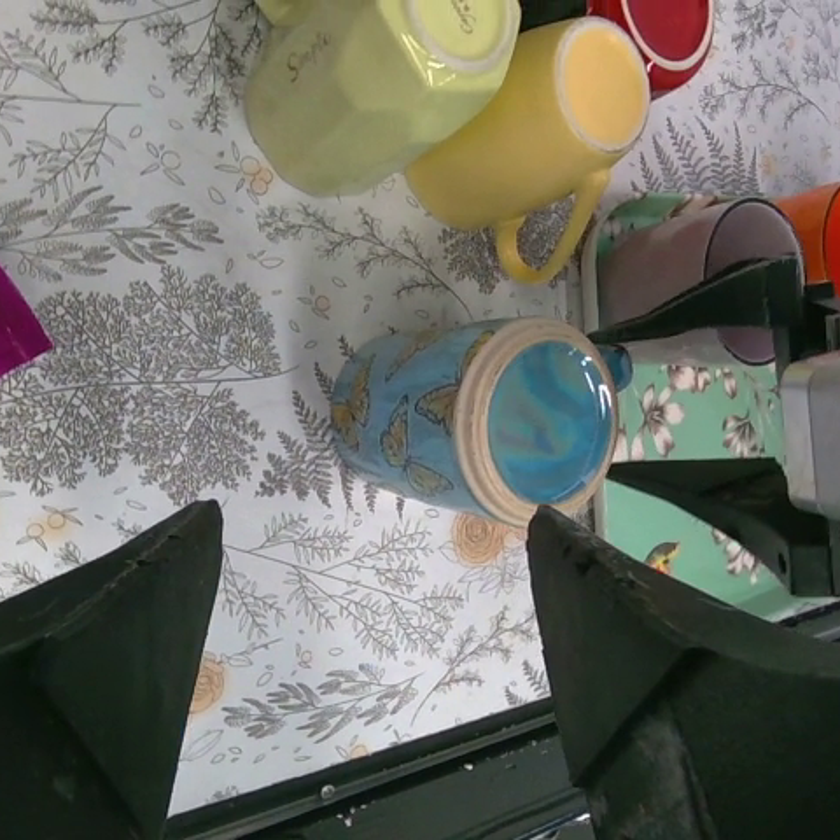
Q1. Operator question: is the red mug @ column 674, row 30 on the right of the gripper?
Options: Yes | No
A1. Yes

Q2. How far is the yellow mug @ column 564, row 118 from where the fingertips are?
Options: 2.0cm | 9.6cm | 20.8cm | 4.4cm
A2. 20.8cm

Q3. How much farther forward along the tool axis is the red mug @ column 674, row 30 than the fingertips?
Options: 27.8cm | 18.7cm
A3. 27.8cm

